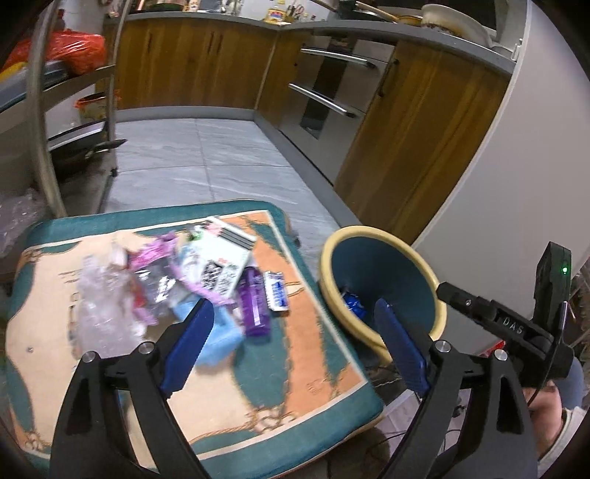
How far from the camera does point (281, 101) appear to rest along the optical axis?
113.2cm

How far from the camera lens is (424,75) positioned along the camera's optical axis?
0.420 m

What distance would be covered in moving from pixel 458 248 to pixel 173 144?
124.3 cm

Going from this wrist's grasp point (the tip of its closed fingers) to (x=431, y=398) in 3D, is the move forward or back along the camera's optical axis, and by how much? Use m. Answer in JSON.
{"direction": "back", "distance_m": 0.087}

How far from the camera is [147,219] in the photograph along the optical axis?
1.049 feet

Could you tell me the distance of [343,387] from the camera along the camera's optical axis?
0.226 m

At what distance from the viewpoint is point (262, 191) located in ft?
2.930

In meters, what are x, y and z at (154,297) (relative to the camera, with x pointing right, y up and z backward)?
(-0.140, -0.056, -0.195)

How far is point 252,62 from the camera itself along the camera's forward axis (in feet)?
3.852

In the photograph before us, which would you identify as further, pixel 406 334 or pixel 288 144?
pixel 288 144

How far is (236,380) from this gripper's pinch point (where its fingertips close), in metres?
0.149

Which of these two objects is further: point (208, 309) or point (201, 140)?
point (201, 140)

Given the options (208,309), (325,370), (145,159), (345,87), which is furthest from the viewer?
(145,159)

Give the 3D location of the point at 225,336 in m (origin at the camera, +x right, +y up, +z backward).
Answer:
(-0.065, -0.093, -0.203)

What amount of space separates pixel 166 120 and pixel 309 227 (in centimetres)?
124.0

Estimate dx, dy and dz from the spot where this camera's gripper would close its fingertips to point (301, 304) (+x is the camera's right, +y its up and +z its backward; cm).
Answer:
(1.3, -4.9, -16.9)

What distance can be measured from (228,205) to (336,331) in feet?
0.921

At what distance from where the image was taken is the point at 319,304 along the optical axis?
30.4 cm

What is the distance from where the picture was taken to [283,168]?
43.10 inches

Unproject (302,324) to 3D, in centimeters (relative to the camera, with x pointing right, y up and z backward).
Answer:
(1.4, -10.6, -27.9)

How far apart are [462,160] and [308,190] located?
0.685m

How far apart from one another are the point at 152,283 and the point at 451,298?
28.8 cm

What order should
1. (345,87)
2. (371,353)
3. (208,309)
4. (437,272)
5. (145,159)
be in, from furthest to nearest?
(145,159), (345,87), (437,272), (371,353), (208,309)

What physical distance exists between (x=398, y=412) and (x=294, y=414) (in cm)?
42.2

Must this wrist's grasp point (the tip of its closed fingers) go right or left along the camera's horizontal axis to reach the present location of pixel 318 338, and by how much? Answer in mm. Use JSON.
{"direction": "right", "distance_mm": 34}

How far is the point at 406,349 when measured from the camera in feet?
0.235

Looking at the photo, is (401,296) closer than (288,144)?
Yes
